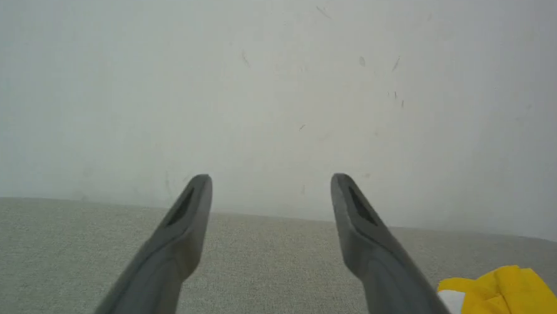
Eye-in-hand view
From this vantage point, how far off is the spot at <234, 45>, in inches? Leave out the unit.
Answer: 19.6
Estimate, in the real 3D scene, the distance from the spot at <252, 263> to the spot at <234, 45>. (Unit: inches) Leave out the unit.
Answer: 13.2
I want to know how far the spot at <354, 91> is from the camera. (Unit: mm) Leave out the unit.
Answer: 546
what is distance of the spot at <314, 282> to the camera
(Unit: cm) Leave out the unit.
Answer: 34.7
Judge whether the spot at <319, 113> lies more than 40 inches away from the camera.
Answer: no
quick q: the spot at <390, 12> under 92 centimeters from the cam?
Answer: yes
